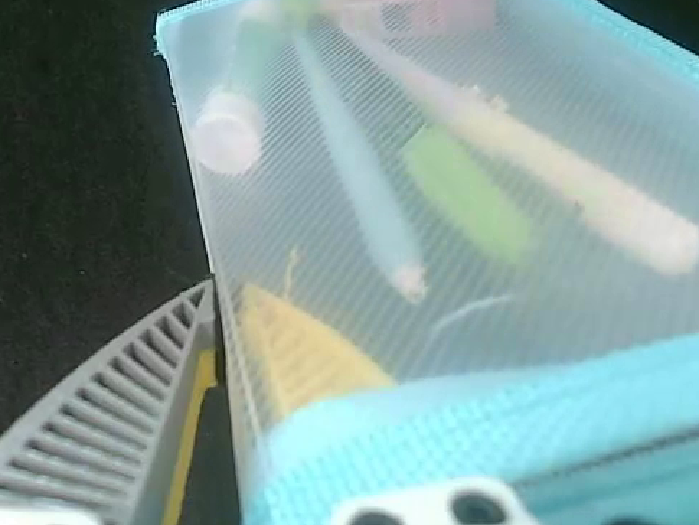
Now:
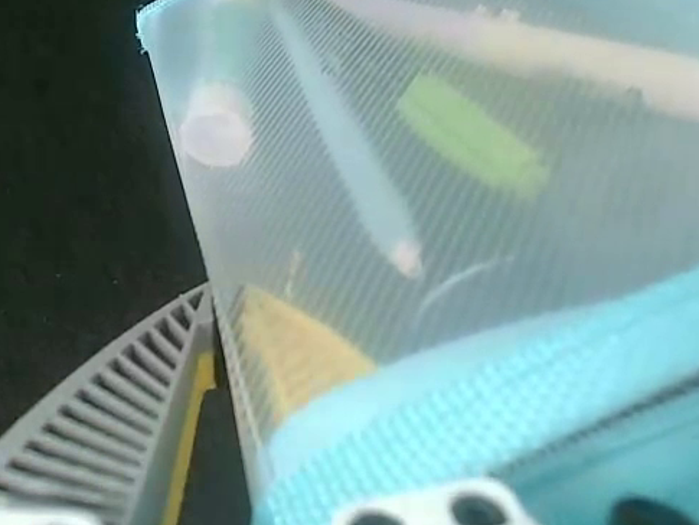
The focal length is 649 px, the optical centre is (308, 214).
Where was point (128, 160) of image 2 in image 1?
[121, 155]
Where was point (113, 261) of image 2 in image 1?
[85, 252]
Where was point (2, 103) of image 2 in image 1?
[1, 73]
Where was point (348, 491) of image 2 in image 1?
moved
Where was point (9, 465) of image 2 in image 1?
on the gripper
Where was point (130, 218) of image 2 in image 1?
[111, 212]
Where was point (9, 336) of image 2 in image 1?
out of view
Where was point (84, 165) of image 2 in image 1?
[74, 150]
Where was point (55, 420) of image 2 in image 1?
on the gripper
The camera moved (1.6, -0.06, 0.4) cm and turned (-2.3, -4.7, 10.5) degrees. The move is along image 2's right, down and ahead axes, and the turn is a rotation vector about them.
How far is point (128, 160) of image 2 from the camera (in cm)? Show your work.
Match in image 1: (121, 155)
Lens distortion: small
Corrected for the turn = (121, 155) rotated by (2.3, 4.7, -10.5) degrees = (167, 160)
Disparity in x = 167 - 128 = 39 px
Pixels from centre = 167 - 308 = -141 px
Depth = (focal length × move right - pixels from centre × move ahead) / disparity = (649 × 1.6 - (-141) × 0.4) / 39 = (1038.4 - (-56.4)) / 39 = 1094.8 / 39 = 28.1 cm
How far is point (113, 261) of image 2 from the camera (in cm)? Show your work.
Match in image 1: (85, 252)
Lens distortion: small
Corrected for the turn = (85, 252) rotated by (2.3, 4.7, -10.5) degrees = (151, 260)
Disparity in x = 151 - 113 = 38 px
Pixels from centre = 151 - 308 = -157 px
Depth = (focal length × move right - pixels from centre × move ahead) / disparity = (649 × 1.6 - (-157) × 0.4) / 38 = (1038.4 - (-62.8)) / 38 = 1101.2 / 38 = 29.0 cm
